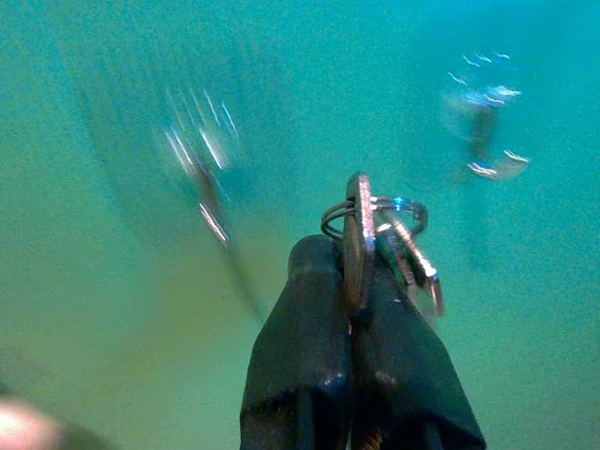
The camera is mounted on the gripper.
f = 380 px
From the camera's viewpoint, the closer of the spot at pixel <83, 206> and the spot at pixel <398, 29> is the spot at pixel <398, 29>.
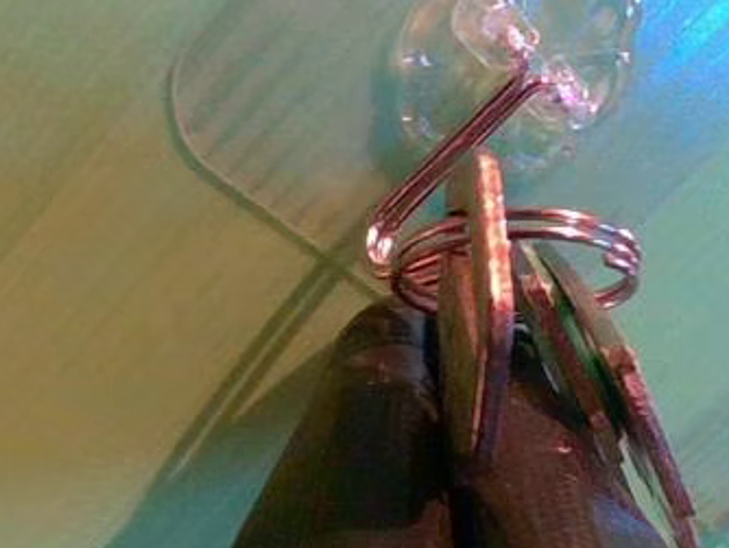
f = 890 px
From the camera's viewpoint, the closer of the keys at <483, 298> and the spot at pixel <712, 315> is the keys at <483, 298>.
